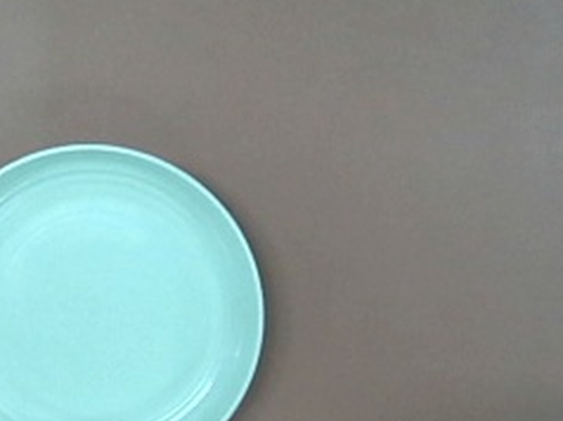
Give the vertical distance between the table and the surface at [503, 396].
0.0 cm
